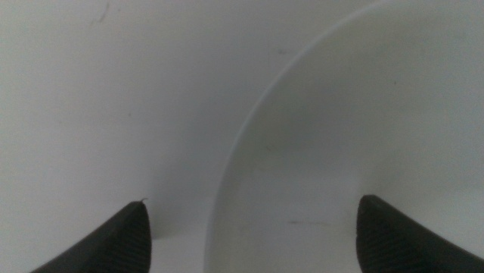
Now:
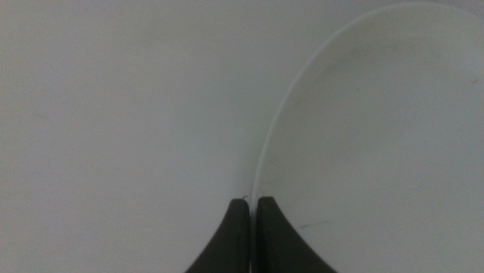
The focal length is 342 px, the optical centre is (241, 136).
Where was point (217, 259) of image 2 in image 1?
on the gripper
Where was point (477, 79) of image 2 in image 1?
out of view
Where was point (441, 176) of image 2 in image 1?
out of view
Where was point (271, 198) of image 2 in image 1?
on the gripper
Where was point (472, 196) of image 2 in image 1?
out of view
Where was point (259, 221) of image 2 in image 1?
on the gripper
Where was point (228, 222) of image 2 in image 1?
on the gripper
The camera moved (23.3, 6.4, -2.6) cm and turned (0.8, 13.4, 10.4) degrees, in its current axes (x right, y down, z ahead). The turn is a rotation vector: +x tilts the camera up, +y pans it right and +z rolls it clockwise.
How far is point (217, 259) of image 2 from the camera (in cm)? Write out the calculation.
Match in image 1: it moves with the camera, so can't triangulate
Depth ≈ 7.9 cm
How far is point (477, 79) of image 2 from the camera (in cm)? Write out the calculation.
Match in image 1: out of view, so can't triangulate
Depth ≈ 19.4 cm
